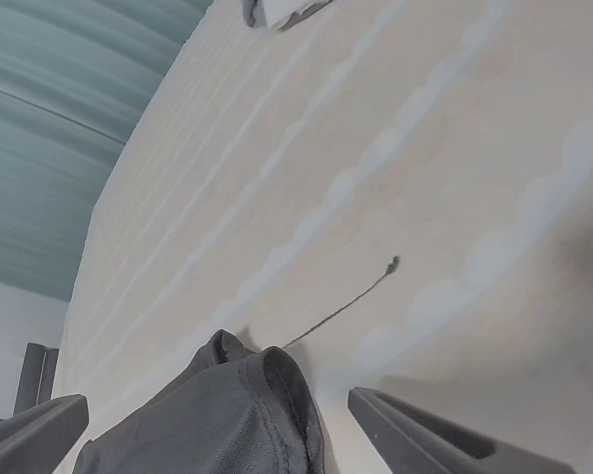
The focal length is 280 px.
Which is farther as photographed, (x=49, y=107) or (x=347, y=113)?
(x=49, y=107)

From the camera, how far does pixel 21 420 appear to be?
4.2 centimetres

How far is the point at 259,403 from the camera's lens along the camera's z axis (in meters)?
0.121

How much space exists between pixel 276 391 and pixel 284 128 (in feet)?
0.600

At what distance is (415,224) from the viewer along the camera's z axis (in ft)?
0.411

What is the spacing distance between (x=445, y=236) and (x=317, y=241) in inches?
2.56

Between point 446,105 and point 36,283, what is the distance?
2642 millimetres

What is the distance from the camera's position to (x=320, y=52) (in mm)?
222

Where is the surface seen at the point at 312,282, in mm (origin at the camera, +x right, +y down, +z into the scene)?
(9, 24, 150)

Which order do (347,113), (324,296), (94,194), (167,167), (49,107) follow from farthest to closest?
(94,194) > (49,107) > (167,167) > (347,113) > (324,296)

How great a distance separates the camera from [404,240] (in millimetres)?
126

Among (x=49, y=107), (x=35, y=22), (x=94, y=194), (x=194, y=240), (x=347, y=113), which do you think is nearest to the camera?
(x=347, y=113)

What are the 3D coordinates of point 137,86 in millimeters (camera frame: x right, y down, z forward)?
(-730, -761, 1160)

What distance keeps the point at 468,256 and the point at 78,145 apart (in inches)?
66.99

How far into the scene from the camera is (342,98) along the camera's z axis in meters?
0.185

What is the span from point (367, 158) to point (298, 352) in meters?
0.107

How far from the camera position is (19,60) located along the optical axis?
0.792 meters

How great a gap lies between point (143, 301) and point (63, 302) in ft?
7.977

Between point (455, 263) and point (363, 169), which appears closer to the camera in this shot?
point (455, 263)

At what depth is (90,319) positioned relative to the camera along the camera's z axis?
474 mm

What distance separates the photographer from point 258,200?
21.0 cm

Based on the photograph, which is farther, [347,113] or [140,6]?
[140,6]

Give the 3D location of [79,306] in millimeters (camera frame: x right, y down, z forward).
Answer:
(-593, 194, 624)
